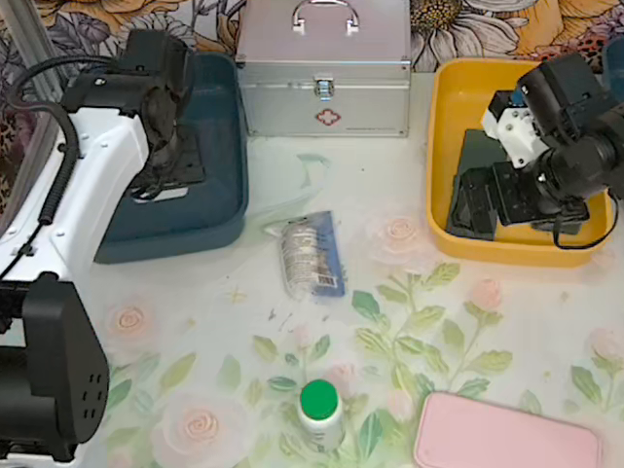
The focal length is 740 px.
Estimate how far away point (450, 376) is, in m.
0.915
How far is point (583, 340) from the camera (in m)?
0.951
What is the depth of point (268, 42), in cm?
107.4
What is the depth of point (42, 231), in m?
0.514
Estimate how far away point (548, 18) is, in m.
1.184
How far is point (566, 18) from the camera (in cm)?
119.3
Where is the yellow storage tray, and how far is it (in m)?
(453, 103), 1.181 m
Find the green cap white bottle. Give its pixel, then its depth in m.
(320, 406), 0.791 m
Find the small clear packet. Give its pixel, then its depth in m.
(312, 264), 0.984 m
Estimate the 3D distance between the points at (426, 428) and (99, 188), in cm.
49.1
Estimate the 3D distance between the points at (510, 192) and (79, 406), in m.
0.432
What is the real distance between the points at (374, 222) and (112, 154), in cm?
52.4
